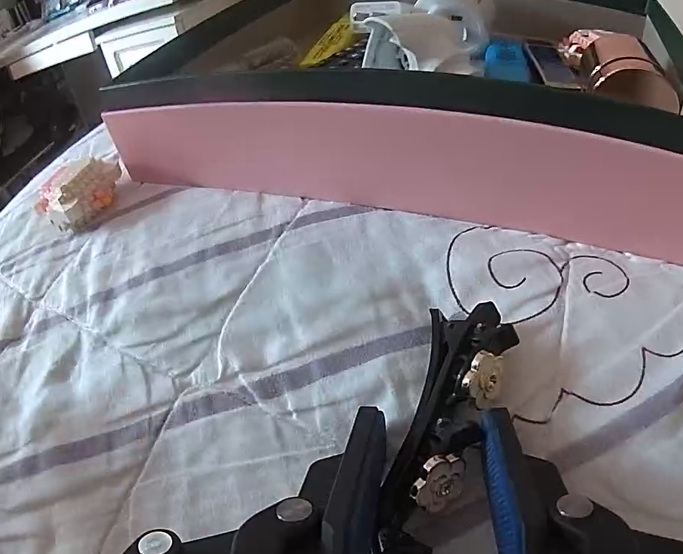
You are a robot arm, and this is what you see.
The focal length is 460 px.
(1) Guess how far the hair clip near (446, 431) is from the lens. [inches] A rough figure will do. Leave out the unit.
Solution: 4
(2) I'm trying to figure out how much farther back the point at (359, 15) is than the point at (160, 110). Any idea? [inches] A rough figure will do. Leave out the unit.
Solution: 4
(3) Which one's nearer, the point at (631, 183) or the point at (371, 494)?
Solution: point at (371, 494)
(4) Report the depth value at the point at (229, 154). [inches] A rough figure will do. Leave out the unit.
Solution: 8
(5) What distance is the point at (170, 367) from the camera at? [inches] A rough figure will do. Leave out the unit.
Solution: 6
